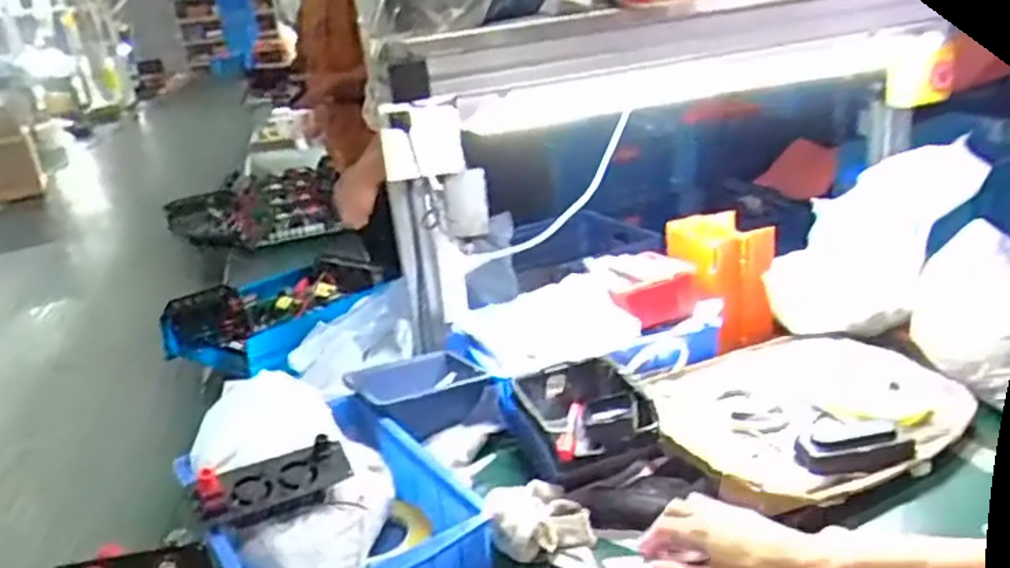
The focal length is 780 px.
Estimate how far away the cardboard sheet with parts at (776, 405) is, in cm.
83.1
